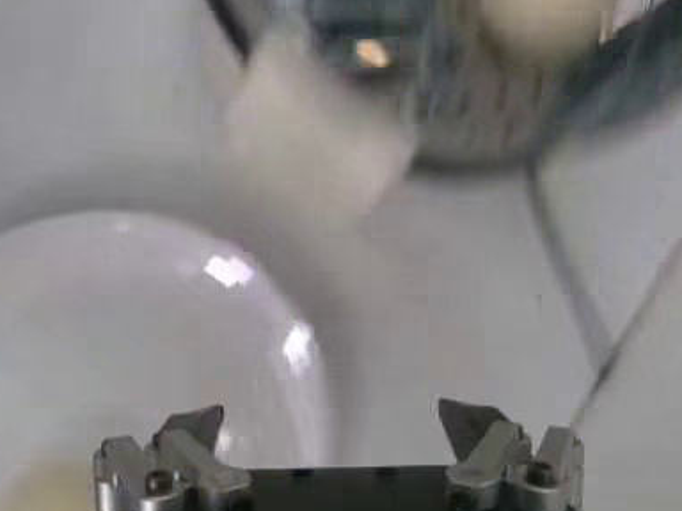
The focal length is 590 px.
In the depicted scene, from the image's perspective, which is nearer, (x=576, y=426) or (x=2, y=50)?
(x=2, y=50)

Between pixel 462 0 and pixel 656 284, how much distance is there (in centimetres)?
34.7

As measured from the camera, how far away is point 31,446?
39.7 cm

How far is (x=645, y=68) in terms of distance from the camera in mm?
323

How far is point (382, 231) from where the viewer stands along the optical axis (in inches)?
18.94

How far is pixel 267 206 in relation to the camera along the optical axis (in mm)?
456

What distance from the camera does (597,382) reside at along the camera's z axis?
53.1 cm

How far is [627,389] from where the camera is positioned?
0.537 metres

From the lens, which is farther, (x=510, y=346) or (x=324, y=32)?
(x=510, y=346)

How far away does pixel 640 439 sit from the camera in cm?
53.9

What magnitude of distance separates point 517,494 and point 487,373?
360mm

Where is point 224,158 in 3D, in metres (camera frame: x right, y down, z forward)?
(-0.089, -0.073, 0.449)

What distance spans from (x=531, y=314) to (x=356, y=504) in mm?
403

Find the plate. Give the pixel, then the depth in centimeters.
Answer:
(103, 345), 41.3 centimeters

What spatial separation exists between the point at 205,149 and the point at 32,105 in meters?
0.124

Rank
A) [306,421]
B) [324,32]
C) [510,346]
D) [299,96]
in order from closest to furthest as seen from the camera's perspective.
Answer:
1. [299,96]
2. [324,32]
3. [306,421]
4. [510,346]

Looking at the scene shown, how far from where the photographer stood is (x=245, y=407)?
0.438 meters

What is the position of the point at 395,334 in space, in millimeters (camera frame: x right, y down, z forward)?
(44, 65, 481)
